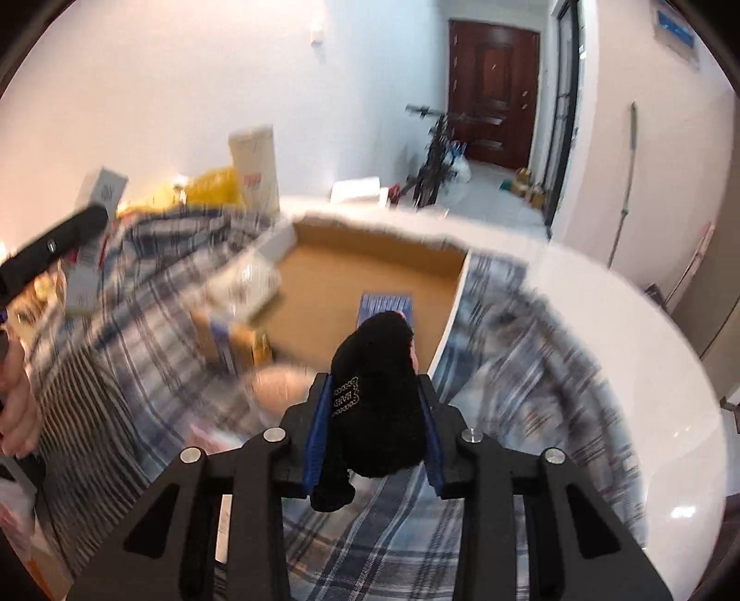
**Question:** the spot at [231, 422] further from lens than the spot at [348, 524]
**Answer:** Yes.

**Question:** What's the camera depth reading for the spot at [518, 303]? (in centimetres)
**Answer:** 26.5

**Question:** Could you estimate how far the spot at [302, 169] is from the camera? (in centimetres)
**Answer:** 116.2

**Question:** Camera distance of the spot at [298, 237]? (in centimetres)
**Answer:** 38.0

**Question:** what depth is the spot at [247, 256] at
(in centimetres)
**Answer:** 29.1

